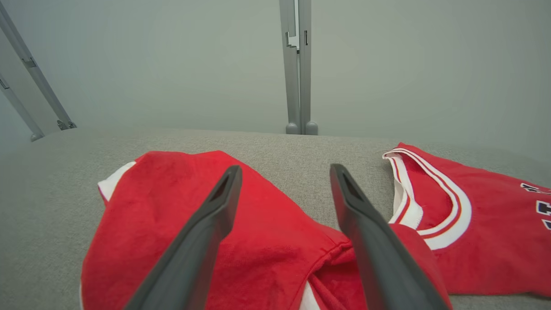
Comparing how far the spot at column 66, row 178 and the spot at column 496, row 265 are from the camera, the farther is the spot at column 66, row 178.
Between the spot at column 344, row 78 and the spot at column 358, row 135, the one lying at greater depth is the spot at column 358, row 135.
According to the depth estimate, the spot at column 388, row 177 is 28.1 centimetres from the camera.
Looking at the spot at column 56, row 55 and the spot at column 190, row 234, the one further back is the spot at column 56, row 55.
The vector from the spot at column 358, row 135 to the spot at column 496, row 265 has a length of 51.6 centimetres.
